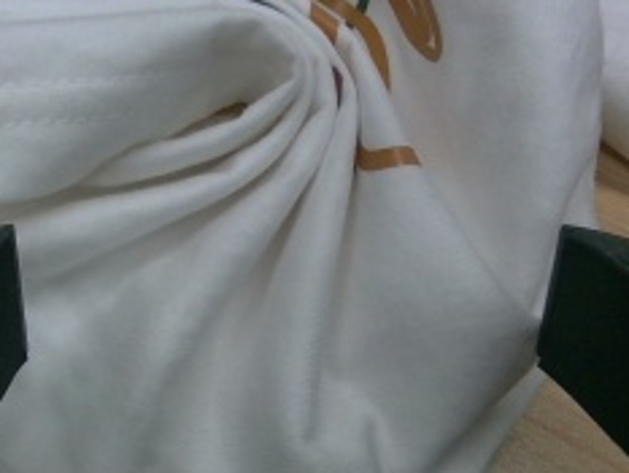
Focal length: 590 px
(1) How far is pixel (174, 417) from pixel (611, 77)? [meters]
Solution: Approx. 0.127 m
(2) What distance is pixel (492, 233) from the camera at? [meters]
Solution: Approx. 0.109 m
(3) From where this photo was taken, how far away is pixel (174, 417)? [meters]
Solution: Approx. 0.089 m
(4) I want the one farther from the camera, pixel (103, 222) or pixel (611, 77).
Solution: Pixel (611, 77)
(5) Range to pixel (187, 179)? [meters]
Solution: Approx. 0.103 m
